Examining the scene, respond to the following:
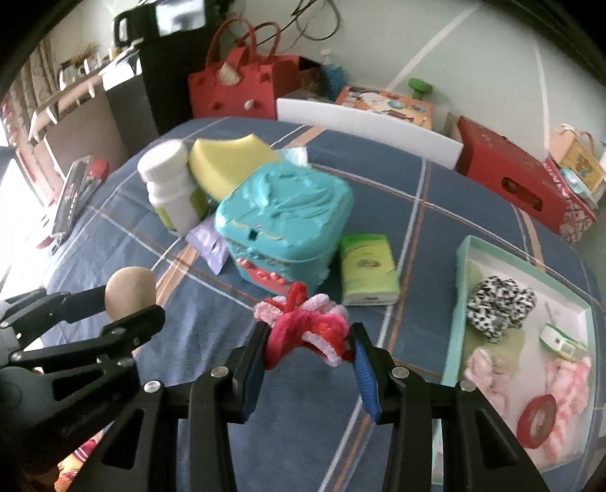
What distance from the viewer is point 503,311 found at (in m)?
0.155

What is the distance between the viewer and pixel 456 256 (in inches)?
8.81

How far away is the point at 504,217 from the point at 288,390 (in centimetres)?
39.8

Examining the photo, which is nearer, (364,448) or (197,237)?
(364,448)

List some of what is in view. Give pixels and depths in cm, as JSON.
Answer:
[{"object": "teal tray", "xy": [452, 340], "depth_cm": 16.3}, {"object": "fluffy pink-red scrunchie", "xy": [306, 329], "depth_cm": 10.8}]

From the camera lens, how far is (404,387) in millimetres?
66

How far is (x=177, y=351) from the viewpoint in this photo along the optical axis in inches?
6.57

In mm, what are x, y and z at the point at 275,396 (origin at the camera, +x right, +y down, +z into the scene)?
(-23, 96, 152)

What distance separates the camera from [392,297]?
0.599 ft

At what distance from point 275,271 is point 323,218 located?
47 millimetres

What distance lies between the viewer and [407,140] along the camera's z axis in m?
0.377

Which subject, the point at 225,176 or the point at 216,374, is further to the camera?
the point at 225,176

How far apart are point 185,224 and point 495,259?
1.138ft

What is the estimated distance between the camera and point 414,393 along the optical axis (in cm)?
6.2

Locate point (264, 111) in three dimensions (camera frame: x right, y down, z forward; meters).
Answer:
(-0.101, -0.372, 0.461)

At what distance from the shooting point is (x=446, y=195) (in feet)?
0.941

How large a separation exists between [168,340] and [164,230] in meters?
0.141

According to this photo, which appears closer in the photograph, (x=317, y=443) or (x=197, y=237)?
(x=317, y=443)
